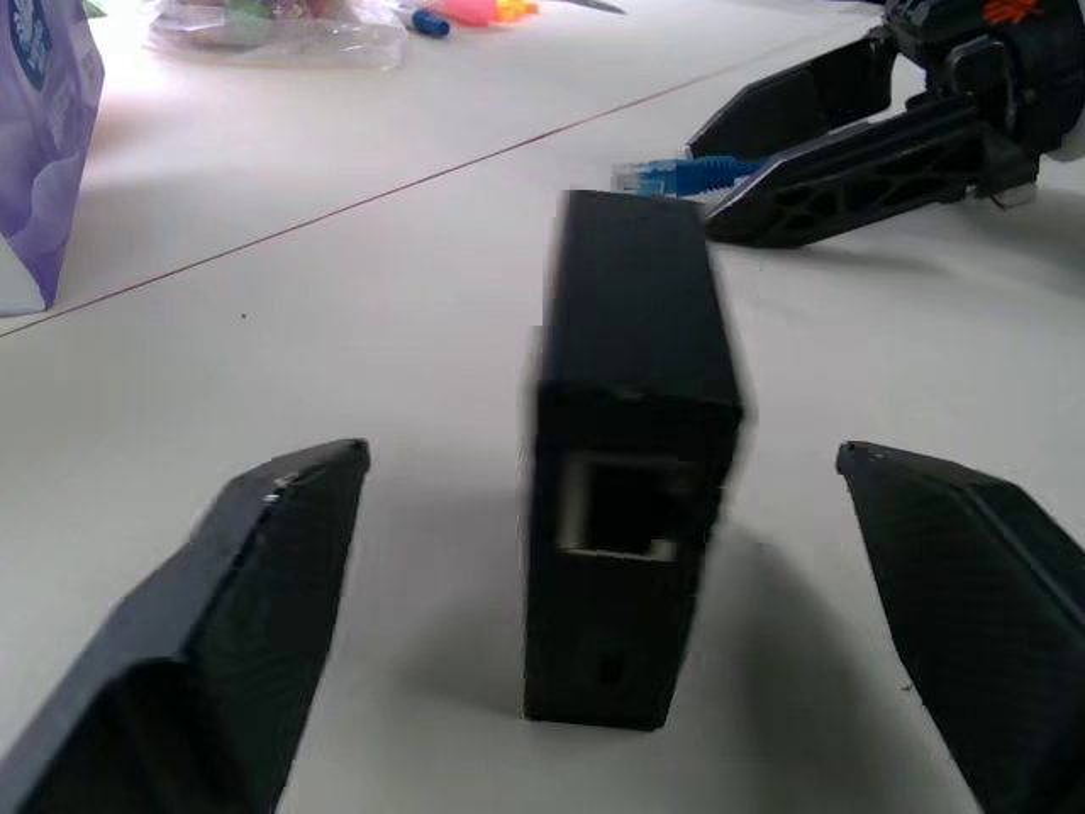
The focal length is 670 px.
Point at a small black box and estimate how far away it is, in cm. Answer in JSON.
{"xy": [629, 423], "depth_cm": 6.8}
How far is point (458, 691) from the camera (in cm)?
9.2
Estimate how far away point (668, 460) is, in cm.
6.9
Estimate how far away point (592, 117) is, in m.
0.305
